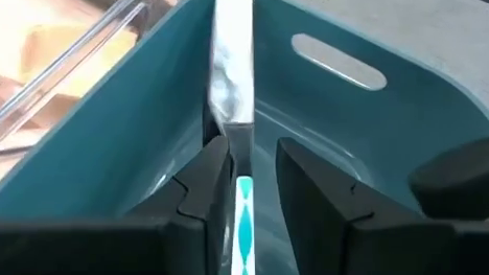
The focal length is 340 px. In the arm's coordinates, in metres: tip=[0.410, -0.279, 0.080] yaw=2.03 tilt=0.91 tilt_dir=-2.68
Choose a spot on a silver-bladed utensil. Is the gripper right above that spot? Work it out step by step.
Silver-bladed utensil: at (232, 60)
Where the gripper would land: (248, 183)
Error right in the image ≈ -0.007 m
Error up in the image ≈ 0.046 m
Image right, in the arm's axes = (cos(yaw), sin(yaw)) = (cos(2.03), sin(2.03)) = (-0.443, 0.896)
Image up, in the arm's axes = (-sin(yaw), cos(yaw)) = (-0.896, -0.443)
Move = error right × image right + error up × image up = -0.007 × (-0.443, 0.896) + 0.046 × (-0.896, -0.443) = (-0.038, -0.027) m
New position = tip + move = (0.410, -0.279) + (-0.038, -0.027) = (0.372, -0.306) m
Distance to move = √((-0.038)² + (-0.027)²) = 0.047 m
Lined up (within 0.02 m)? 0.047 ≥ 0.02, so no
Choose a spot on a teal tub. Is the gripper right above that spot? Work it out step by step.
Teal tub: at (378, 112)
Where the gripper would land: (248, 183)
Error right in the image ≈ 0.065 m
Error up in the image ≈ 0.036 m
Image right, in the arm's axes = (cos(yaw), sin(yaw)) = (cos(2.03), sin(2.03)) = (-0.443, 0.896)
Image up, in the arm's axes = (-sin(yaw), cos(yaw)) = (-0.896, -0.443)
Move = error right × image right + error up × image up = 0.065 × (-0.443, 0.896) + 0.036 × (-0.896, -0.443) = (-0.061, 0.042) m
New position = tip + move = (0.410, -0.279) + (-0.061, 0.042) = (0.349, -0.237) m
Distance to move = √((-0.061)² + 0.042²) = 0.074 m
Lined up (within 0.02 m)? 0.074 ≥ 0.02, so no
